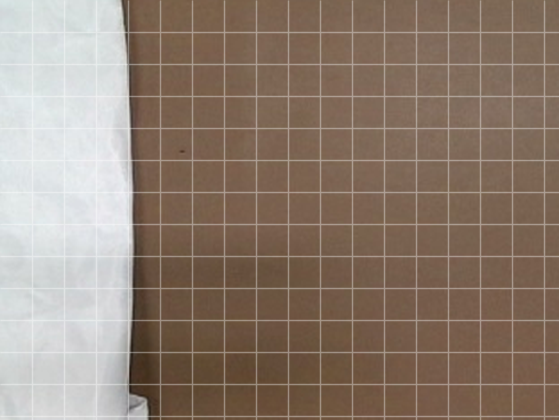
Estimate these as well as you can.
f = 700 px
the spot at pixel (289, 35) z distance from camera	602 mm
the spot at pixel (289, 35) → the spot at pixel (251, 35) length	32 mm
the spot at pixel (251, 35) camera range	606 mm
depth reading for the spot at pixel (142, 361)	638 mm
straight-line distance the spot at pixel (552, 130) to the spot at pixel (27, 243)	466 mm
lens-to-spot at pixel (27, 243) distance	632 mm
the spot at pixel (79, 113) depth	621 mm
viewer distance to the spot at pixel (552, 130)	580 mm
